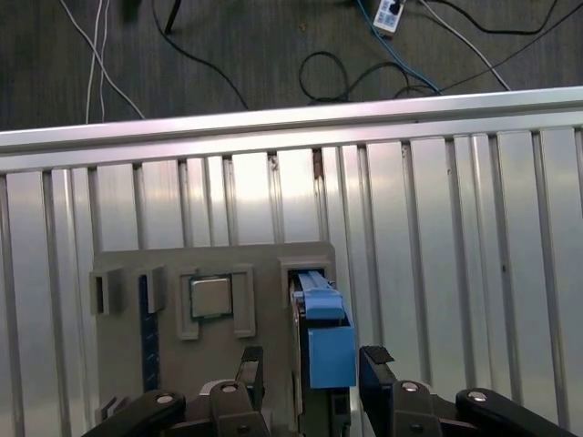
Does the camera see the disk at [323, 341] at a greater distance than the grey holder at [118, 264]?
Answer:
No
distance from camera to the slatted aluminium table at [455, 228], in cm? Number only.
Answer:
32.6
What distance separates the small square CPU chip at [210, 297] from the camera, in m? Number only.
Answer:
0.300
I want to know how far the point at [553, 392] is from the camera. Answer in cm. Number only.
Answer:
32.2
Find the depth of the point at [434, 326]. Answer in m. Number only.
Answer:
0.322
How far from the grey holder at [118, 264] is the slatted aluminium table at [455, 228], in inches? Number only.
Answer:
11.7
